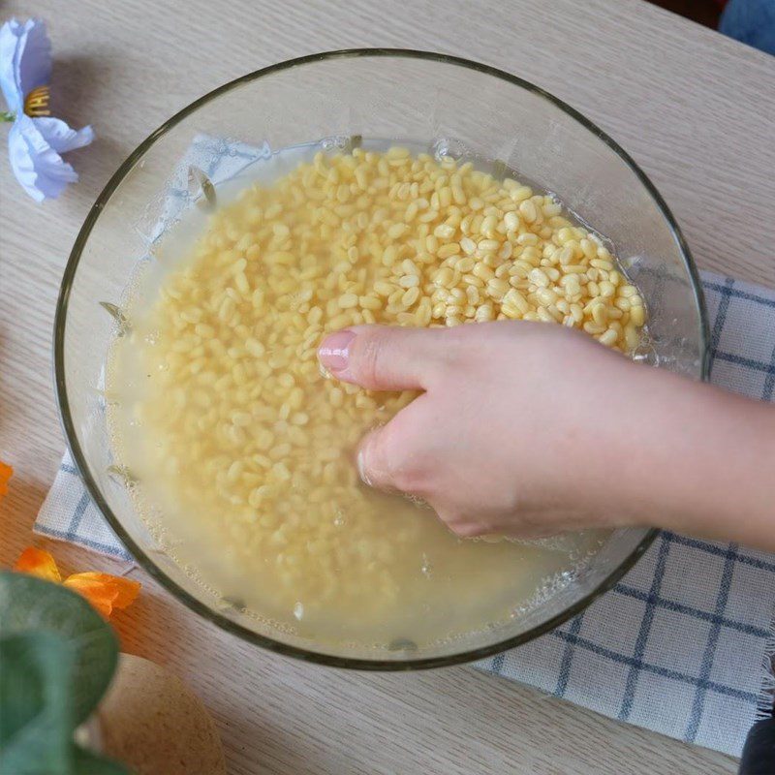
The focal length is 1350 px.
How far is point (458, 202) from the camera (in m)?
0.537
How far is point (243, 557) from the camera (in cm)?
50.1
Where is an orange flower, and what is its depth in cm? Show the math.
Location: (81, 582)
Edge pixels: (18, 558), (134, 601)
Apparent span = sqrt((134 - 18)^2 + (601 - 558)^2) = 124 px
True span: about 4.7 cm
Distance = focal length * true span / apparent span = 1350 * 4.7 / 124 = 51.2 cm
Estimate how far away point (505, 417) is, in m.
0.433
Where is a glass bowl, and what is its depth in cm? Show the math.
Location: (340, 122)
Edge pixels: (59, 374), (645, 175)
Apparent span = sqrt((645 - 59)^2 + (374 - 175)^2) = 619 px
True span: about 24.3 cm
Distance = focal length * true span / apparent span = 1350 * 24.3 / 619 = 53.0 cm
